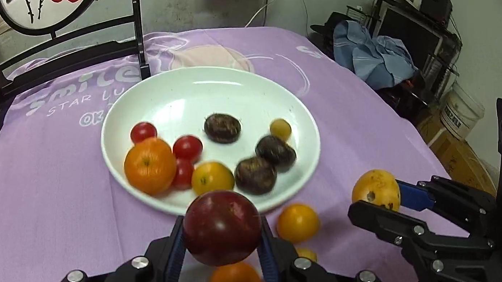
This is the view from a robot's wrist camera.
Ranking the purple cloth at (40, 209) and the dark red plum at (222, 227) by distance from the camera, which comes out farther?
the purple cloth

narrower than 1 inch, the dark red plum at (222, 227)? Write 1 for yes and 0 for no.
0

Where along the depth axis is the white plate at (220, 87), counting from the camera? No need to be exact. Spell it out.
thirteen inches

